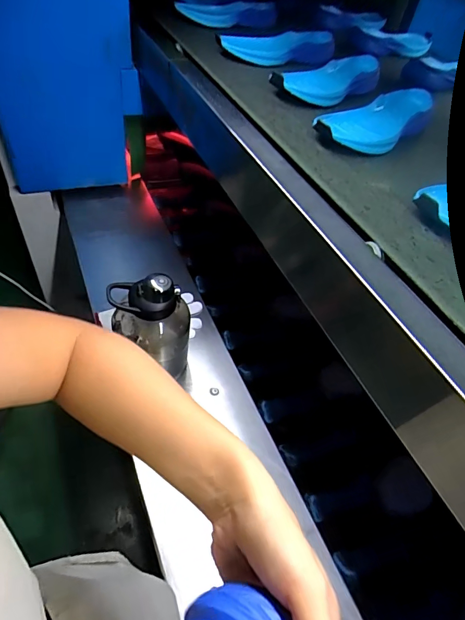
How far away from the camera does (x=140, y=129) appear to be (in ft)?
3.69

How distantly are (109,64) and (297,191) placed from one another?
1051 millimetres

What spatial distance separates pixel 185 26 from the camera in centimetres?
82.1

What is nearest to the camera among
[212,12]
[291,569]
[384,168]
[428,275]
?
[291,569]

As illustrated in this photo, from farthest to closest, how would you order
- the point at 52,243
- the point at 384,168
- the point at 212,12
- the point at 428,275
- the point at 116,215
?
the point at 52,243 → the point at 116,215 → the point at 212,12 → the point at 384,168 → the point at 428,275

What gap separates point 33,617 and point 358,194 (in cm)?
50.3

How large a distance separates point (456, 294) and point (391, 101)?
16.68 inches

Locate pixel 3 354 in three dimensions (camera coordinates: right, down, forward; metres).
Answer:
(-0.151, 0.029, 0.255)

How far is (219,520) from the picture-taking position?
0.24 metres

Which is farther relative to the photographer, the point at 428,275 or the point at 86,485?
the point at 86,485

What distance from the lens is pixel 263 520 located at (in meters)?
0.22

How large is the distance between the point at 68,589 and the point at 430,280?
18.23 inches

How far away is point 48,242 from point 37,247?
39 millimetres

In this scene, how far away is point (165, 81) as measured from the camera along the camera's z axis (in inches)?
28.52

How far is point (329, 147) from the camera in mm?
557

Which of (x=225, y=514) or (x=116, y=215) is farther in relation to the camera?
(x=116, y=215)

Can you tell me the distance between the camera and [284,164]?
0.51 m

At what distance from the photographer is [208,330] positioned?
2.756ft

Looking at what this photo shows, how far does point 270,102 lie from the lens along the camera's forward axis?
65.9 centimetres

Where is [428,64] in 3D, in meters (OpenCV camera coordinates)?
(0.405, -0.507, 0.796)

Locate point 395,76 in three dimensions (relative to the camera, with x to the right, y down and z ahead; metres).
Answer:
(0.352, -0.503, 0.832)

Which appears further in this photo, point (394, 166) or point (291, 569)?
point (394, 166)

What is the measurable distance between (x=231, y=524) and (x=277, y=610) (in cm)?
5.0
